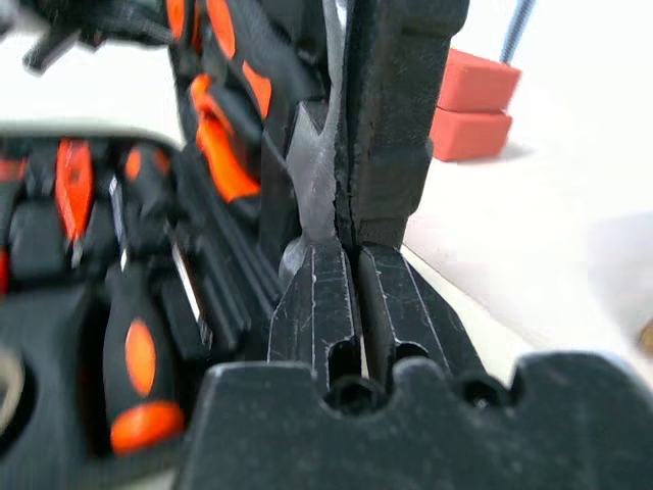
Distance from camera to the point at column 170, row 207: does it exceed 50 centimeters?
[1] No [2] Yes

1

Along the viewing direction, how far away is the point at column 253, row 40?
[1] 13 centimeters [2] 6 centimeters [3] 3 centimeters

1

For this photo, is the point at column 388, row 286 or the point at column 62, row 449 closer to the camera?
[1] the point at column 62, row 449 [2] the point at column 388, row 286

2

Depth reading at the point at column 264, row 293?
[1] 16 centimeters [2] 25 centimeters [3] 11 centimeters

1

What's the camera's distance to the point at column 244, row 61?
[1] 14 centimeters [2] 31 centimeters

1

